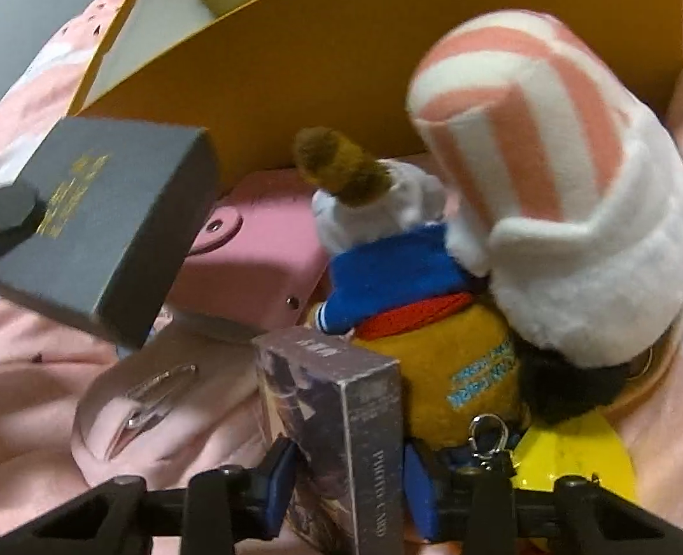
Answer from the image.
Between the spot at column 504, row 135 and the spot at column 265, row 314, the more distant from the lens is the spot at column 265, row 314.
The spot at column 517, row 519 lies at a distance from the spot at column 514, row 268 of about 6.8 centimeters.
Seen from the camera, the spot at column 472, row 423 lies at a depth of 13.1 centimeters.
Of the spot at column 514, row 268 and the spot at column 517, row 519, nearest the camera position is the spot at column 517, row 519.
